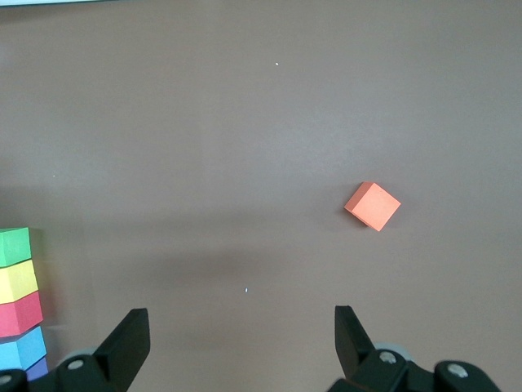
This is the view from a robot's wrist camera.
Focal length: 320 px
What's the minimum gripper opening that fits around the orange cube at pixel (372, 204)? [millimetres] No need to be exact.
Something like 75 millimeters.
